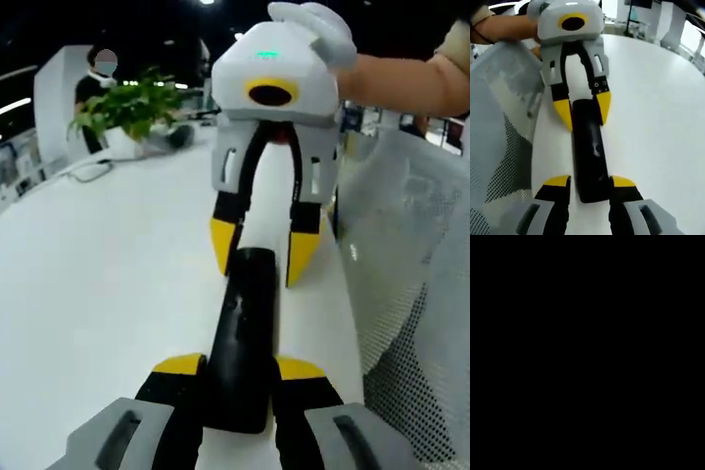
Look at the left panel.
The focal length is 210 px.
Verify: the green potted plant at [133, 103] has smaller depth from the camera than the spot at pixel [282, 117]. Return a boolean.
False

Estimate how far the green potted plant at [133, 103] lies from the black remote at [245, 333] in the physical scene. Answer in cm. Leave out the unit.
64.9

distance camera the black remote at [245, 333]
Answer in cm. Leave out the unit.
11.6

Report the depth value at the spot at pixel [141, 92]. Answer in cm. Leave out the unit.
45.3

Please estimate how far the white table at [82, 293] lies from the spot at pixel [257, 236]. Answer in cm. Leave out the unit.
20.3

Give the 3D distance separating the spot at pixel [139, 202] and the spot at pixel [354, 366]. Answer in cm. Leave out the unit.
36.3

